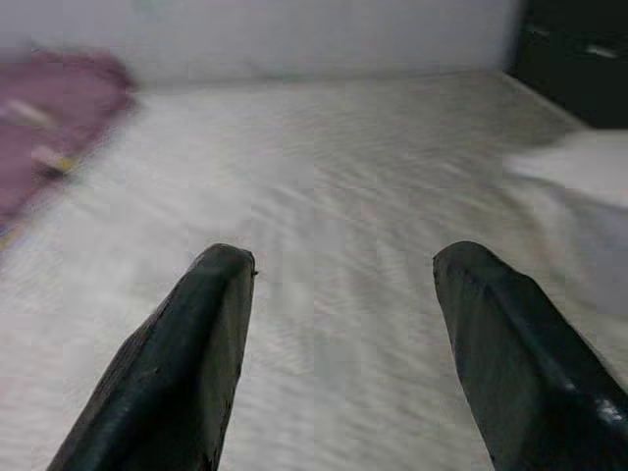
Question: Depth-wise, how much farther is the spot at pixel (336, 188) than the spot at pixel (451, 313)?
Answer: 0.718 m

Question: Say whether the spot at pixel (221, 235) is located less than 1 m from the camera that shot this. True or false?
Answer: True

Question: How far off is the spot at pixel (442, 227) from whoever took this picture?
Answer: 0.701 m

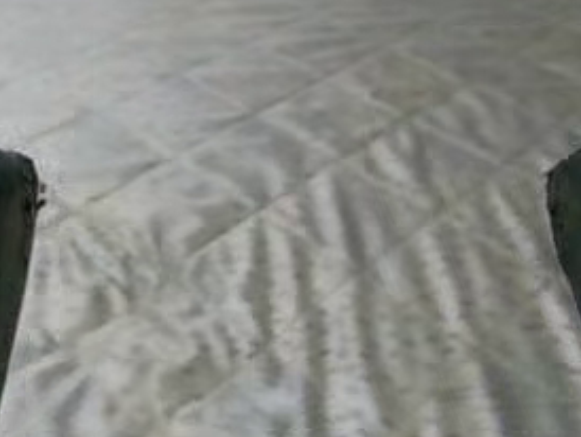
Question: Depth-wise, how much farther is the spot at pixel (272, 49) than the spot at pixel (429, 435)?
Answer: 0.315 m

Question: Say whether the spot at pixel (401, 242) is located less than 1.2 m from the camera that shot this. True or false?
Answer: True

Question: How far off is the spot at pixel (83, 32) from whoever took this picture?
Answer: 0.848 m

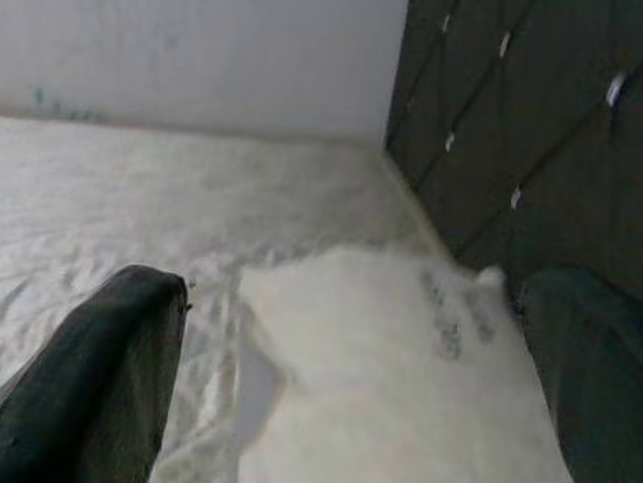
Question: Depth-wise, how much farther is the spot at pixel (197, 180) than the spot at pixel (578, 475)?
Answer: 1.030 m

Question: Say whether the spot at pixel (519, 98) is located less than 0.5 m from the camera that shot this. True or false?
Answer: False

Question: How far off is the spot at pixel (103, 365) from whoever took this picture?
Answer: 0.068 m

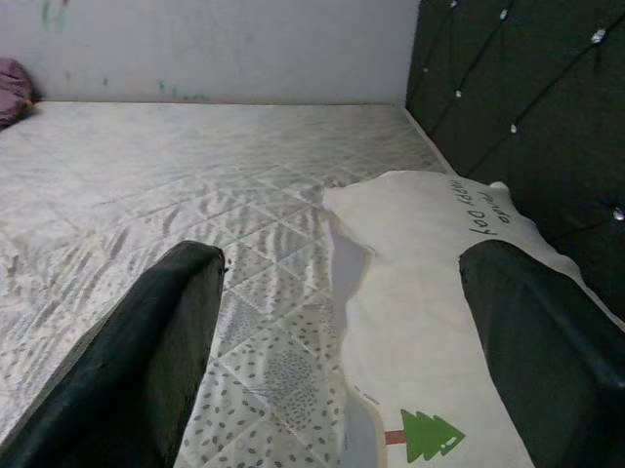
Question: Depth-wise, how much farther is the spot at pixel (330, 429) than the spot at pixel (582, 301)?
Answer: 0.382 m

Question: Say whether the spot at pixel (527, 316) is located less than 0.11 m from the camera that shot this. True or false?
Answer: True

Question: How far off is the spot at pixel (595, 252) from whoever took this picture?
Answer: 0.549 m

